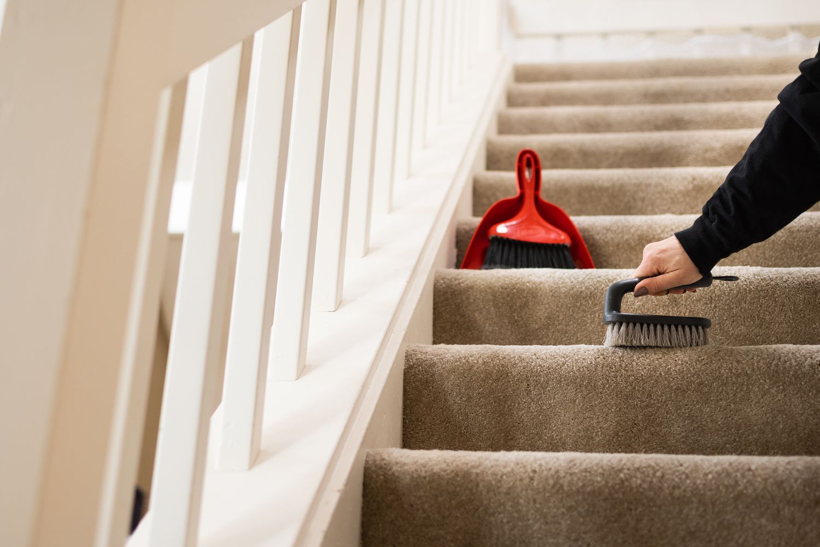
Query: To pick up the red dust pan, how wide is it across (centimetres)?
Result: Approximately 22 cm
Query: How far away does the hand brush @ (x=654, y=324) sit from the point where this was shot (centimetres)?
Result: Approximately 144 cm
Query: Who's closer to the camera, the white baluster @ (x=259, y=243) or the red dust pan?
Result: The white baluster
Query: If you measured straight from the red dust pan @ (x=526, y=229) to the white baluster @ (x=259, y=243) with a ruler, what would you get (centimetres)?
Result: Approximately 75 cm
